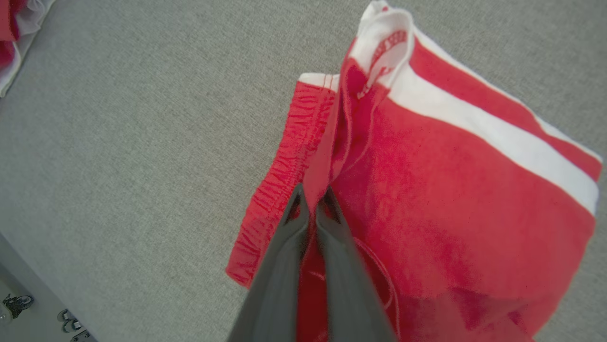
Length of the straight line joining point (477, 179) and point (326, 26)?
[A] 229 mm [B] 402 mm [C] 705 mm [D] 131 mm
D
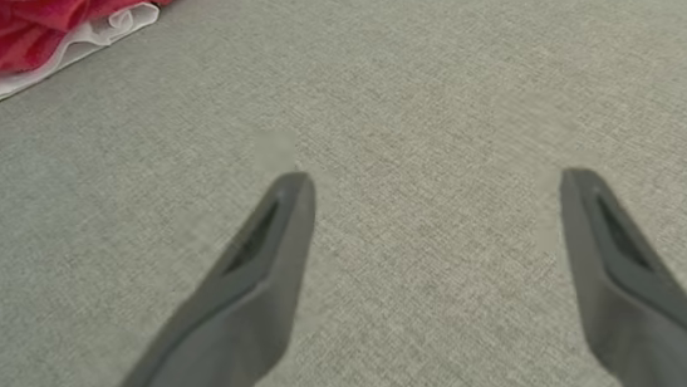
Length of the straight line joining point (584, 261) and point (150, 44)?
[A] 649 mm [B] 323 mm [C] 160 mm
B
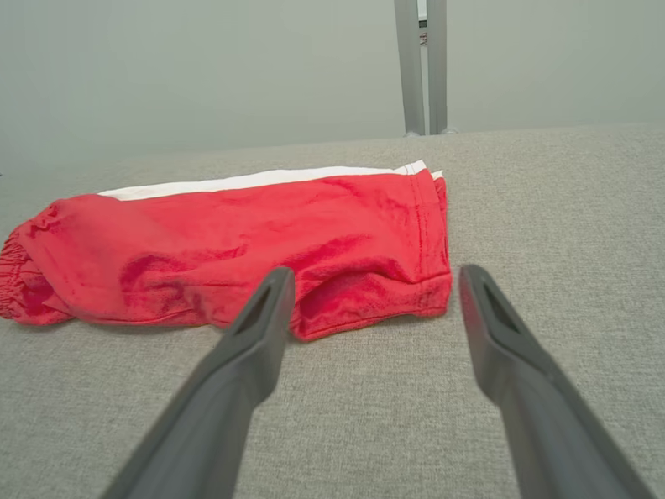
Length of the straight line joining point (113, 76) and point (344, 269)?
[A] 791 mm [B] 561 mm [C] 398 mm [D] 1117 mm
A
